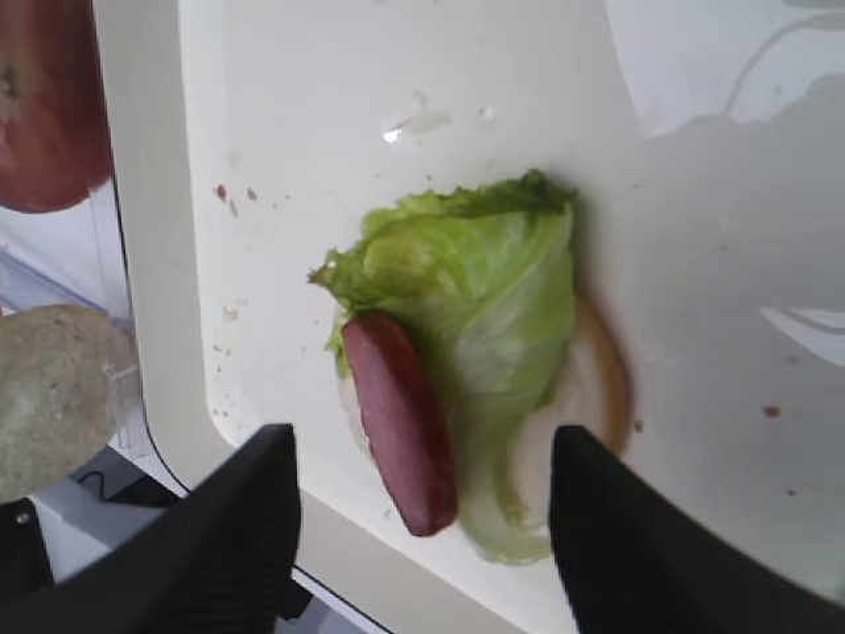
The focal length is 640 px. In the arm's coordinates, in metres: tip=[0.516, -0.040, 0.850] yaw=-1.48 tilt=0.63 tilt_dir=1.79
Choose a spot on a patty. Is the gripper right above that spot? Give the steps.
Patty: at (402, 415)
Spot straight below the gripper: (527, 377)
Error right in the picture: about -0.024 m
Error up in the picture: about -0.012 m
Picture right, in the arm's axes = (cos(yaw), sin(yaw)) = (cos(-1.48), sin(-1.48)) = (0.091, -0.996)
Picture up, in the arm's axes = (-sin(yaw), cos(yaw)) = (0.996, 0.091)
Move = error right * picture right + error up * picture up = -0.024 * (0.091, -0.996) + (-0.012) * (0.996, 0.091) = (-0.014, 0.023) m
Target = tip + move = (0.516, -0.040) + (-0.014, 0.023) = (0.502, -0.017) m
Length of the move = sqrt((-0.014)^2 + 0.023^2) = 0.027 m
Lined up (within 0.02 m)? 0.027 >= 0.02, so no
